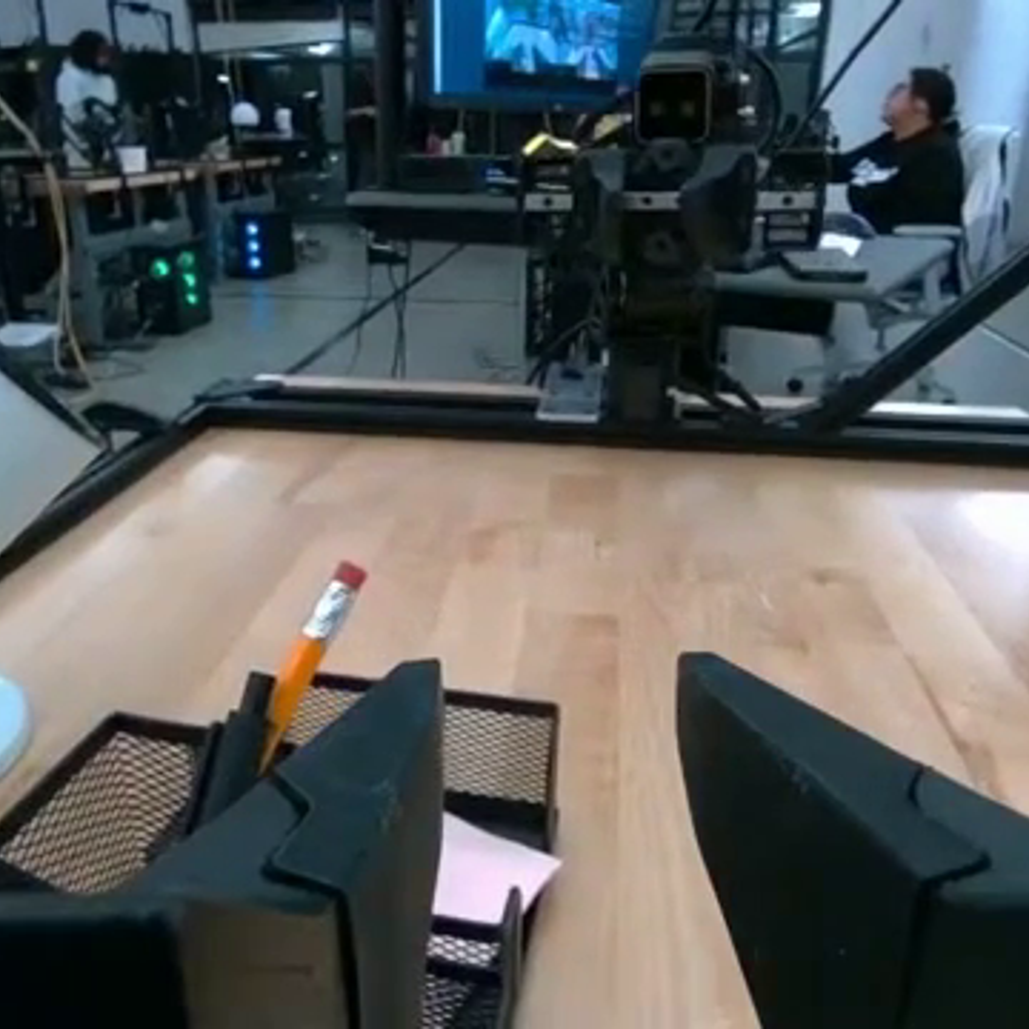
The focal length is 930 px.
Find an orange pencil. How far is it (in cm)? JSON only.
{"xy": [347, 584], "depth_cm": 21.6}
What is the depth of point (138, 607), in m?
0.501
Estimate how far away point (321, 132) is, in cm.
516.4
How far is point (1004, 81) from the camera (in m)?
4.352
